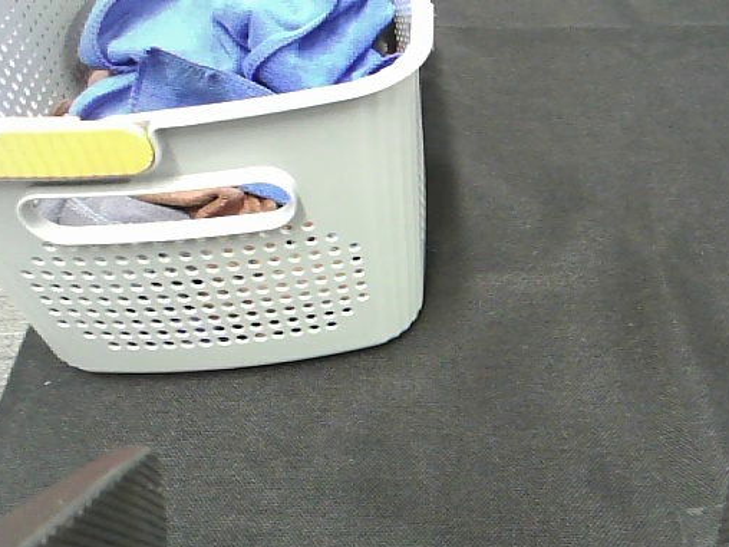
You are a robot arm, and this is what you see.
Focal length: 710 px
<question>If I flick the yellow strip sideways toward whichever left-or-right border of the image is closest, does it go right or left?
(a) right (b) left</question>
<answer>(b)</answer>
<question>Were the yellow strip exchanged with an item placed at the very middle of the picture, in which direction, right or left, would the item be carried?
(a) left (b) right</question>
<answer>(a)</answer>
